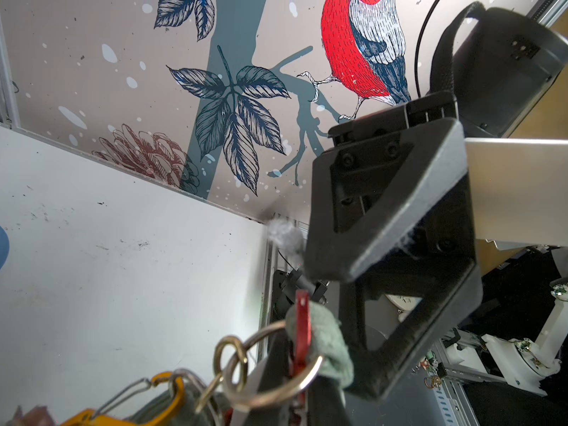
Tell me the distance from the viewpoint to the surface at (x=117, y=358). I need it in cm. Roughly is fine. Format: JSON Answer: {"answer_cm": 39}
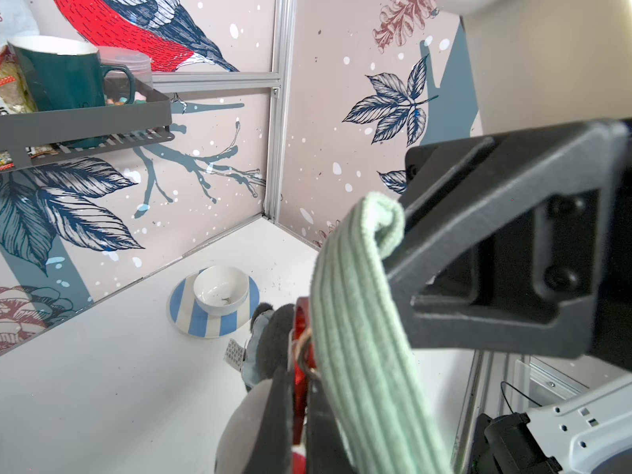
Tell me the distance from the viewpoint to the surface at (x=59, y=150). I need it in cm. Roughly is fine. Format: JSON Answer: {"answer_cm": 33}
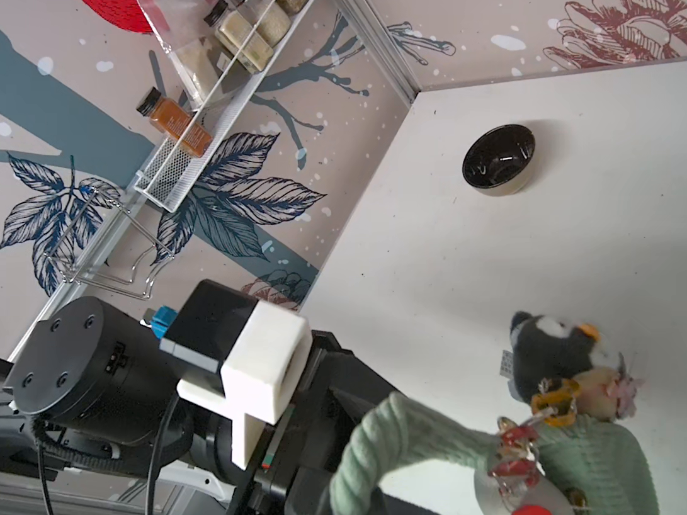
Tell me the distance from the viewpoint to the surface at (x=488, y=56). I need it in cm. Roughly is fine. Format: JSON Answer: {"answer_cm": 84}
